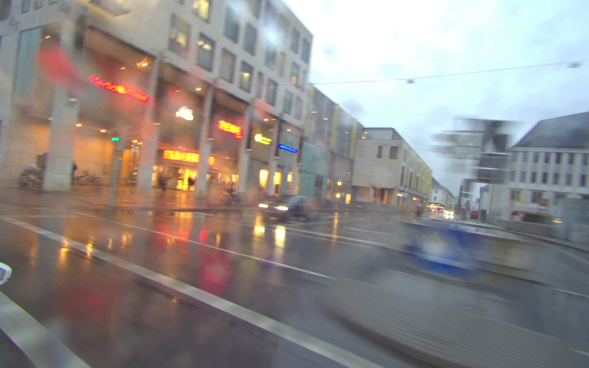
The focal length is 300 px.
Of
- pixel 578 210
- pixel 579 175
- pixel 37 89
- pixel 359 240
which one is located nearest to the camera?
pixel 359 240

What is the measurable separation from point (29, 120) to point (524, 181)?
6445cm

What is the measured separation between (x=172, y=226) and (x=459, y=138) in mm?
8691

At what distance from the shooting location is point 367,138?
68097mm

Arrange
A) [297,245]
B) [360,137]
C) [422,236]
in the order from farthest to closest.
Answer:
1. [360,137]
2. [297,245]
3. [422,236]

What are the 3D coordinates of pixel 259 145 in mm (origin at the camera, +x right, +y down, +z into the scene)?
(-4485, -5493, 36767)

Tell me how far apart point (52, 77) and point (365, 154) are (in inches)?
2168

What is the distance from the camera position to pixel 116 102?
22.1m

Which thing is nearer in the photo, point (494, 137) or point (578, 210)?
point (494, 137)

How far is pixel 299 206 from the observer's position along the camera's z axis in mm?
17481

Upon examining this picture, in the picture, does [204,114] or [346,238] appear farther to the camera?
[204,114]

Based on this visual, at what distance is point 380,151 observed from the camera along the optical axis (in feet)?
207

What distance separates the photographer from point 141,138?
25189mm

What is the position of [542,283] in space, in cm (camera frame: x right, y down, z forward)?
(622, 222, 762)

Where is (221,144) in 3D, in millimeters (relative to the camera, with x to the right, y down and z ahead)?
(-7696, -4745, 31384)

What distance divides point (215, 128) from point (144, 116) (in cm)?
766

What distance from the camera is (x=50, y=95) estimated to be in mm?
18643

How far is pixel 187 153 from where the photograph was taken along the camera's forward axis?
31732 mm

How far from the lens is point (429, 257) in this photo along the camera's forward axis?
135 inches

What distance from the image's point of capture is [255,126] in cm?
3606

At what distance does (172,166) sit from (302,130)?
16.0 m

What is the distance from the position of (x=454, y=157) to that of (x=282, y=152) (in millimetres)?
35344

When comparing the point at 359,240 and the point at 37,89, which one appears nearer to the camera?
the point at 359,240
